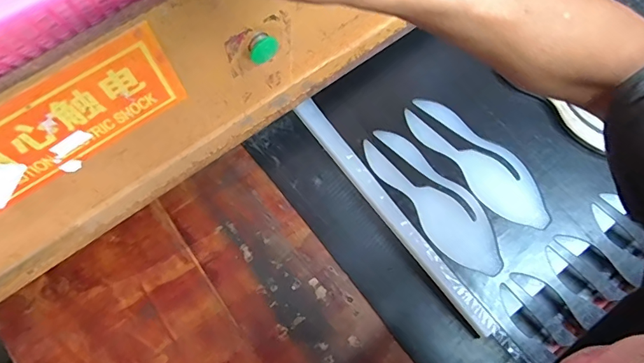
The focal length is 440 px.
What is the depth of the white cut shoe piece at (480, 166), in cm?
70.9
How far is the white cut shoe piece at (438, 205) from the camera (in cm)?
68.8
